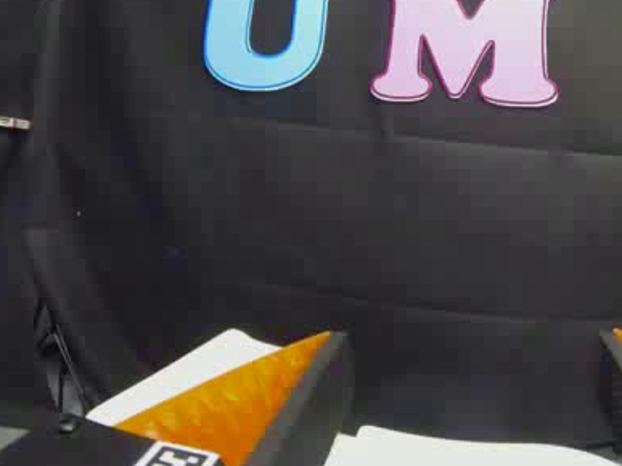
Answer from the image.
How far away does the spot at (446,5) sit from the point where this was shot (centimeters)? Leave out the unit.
90.1
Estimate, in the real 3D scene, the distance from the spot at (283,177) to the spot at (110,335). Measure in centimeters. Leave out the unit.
67.8
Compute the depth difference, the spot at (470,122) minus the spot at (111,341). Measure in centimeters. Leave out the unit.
-34.2
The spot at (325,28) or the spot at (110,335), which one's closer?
spot at (325,28)
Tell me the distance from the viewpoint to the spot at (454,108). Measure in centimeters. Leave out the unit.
93.3
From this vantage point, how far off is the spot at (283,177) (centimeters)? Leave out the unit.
105.4
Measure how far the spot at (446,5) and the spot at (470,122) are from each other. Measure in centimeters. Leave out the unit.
27.3
